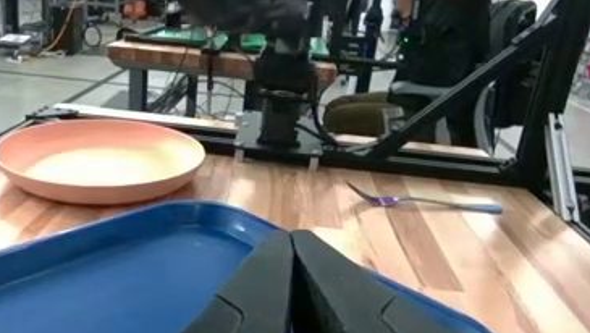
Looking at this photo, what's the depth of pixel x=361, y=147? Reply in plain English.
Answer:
From the viewpoint of this photo, pixel x=361, y=147 is 30.4 inches away.
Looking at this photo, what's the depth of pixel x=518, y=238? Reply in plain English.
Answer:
From the viewpoint of this photo, pixel x=518, y=238 is 24.0 inches away.
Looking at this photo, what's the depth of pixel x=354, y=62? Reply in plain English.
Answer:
From the viewpoint of this photo, pixel x=354, y=62 is 74.9 inches away.
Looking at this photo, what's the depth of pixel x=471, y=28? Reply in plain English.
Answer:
From the viewpoint of this photo, pixel x=471, y=28 is 71.5 inches away.
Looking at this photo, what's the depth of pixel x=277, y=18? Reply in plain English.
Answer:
From the viewpoint of this photo, pixel x=277, y=18 is 22.8 inches away.
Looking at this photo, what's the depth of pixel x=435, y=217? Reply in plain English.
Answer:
From the viewpoint of this photo, pixel x=435, y=217 is 24.9 inches away.
